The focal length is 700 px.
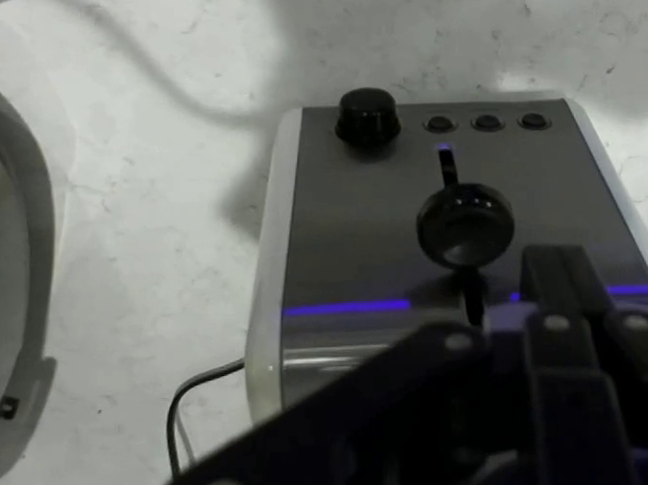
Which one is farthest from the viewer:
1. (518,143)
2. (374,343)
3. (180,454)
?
(180,454)

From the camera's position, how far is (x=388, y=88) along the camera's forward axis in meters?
0.360

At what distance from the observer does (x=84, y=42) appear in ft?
1.146

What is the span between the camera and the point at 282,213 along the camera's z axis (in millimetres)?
281

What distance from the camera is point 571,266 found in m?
0.147

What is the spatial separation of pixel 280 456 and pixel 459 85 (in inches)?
11.60

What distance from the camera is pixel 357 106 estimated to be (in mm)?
303

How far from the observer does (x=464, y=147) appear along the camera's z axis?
303 mm

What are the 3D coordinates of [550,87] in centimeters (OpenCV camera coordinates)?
(11.9, -8.2, 35.7)

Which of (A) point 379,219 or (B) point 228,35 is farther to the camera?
(B) point 228,35

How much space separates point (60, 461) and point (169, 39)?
1.187 feet

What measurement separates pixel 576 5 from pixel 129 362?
0.359 m

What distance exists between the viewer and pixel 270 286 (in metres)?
0.251

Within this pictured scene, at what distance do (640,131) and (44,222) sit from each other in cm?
33.7

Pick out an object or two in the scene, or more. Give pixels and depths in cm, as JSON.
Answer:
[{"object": "buttons", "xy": [488, 123], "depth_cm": 31.5}, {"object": "dial", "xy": [369, 117], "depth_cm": 30.1}]

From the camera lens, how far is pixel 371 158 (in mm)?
303

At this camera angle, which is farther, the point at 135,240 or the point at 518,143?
the point at 135,240

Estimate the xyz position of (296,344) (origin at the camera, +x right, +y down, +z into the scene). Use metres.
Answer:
(-0.008, 0.032, 0.229)
